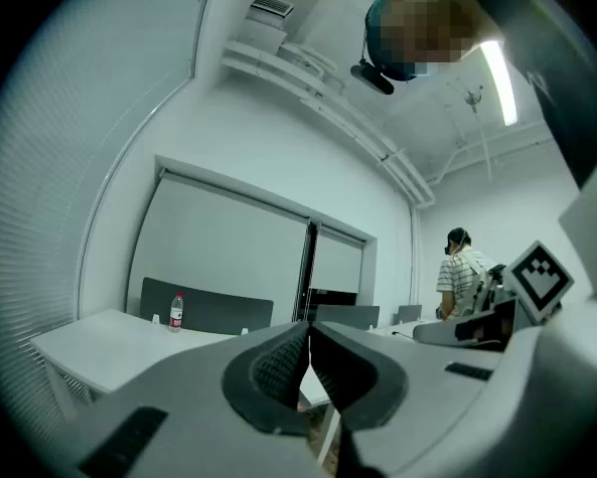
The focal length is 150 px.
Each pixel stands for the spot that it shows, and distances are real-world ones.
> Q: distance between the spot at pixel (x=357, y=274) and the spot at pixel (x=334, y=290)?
Roughly 40 centimeters
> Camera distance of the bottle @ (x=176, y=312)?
Roughly 65 centimeters
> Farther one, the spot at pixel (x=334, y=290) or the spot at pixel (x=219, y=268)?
The spot at pixel (x=334, y=290)
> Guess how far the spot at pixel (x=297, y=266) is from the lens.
Roughly 130 centimeters
